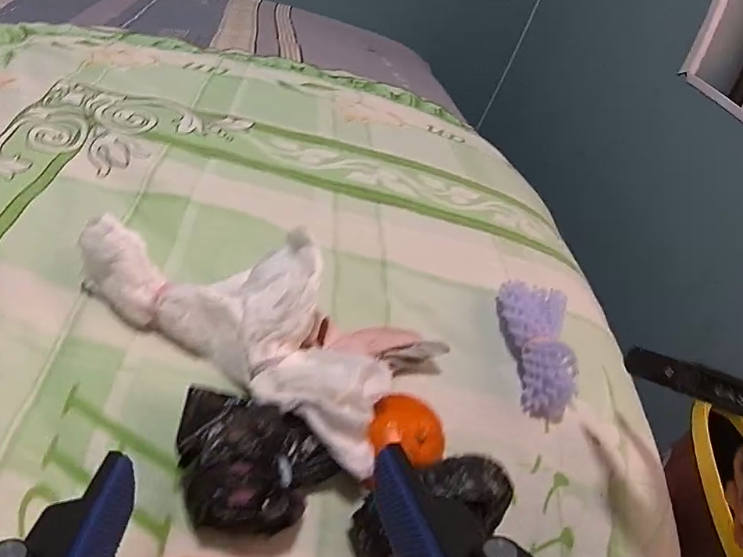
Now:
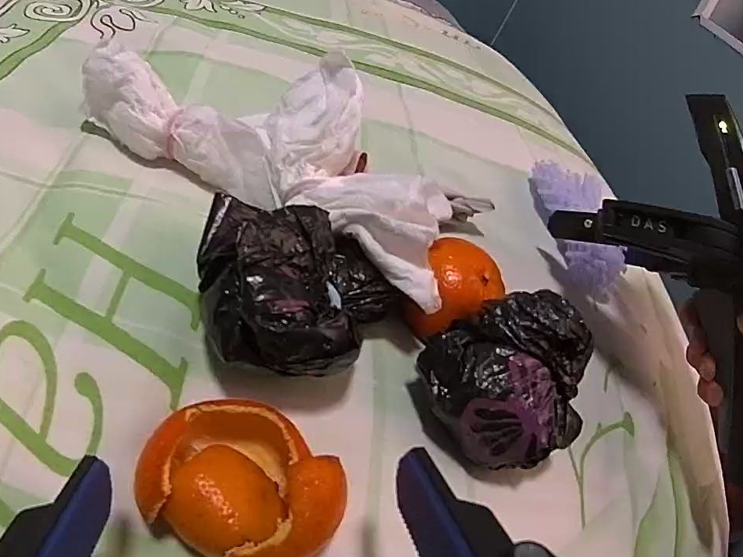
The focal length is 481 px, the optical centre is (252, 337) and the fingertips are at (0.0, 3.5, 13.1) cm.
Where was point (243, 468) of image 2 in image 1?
out of view
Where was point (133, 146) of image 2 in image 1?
[125, 312]
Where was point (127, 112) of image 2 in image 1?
[118, 287]
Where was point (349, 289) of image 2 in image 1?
[298, 461]
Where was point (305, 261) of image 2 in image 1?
[257, 453]
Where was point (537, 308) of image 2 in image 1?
[454, 477]
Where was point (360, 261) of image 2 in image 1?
[309, 436]
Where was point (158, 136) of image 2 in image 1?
[145, 309]
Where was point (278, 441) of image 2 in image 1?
out of view
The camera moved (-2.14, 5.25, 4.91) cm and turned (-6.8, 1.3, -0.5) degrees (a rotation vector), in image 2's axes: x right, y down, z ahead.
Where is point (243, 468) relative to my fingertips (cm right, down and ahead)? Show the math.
Match in image 1: out of view, so can't triangulate
Estimated depth ~ 13.4 cm
Right of the camera ~ -0.3 cm
Down from the camera ~ 3.8 cm
Offset = (right, down, depth) - fingertips = (-0.3, 3.8, 13.4) - (0.0, 3.5, 13.1) = (-0.3, 0.3, 0.3) cm
Between the fingers? yes
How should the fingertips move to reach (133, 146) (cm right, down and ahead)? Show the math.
Match in image 1: (125, 312)
Lens distortion: too large to triangulate
Estimated depth ~ 23.5 cm
Right of the camera ~ -6.4 cm
Down from the camera ~ -10.1 cm
Offset = (right, down, depth) - fingertips = (-6.4, -10.1, 23.5) - (0.0, 3.5, 13.1) = (-6.4, -13.6, 10.4) cm
Between the fingers? no
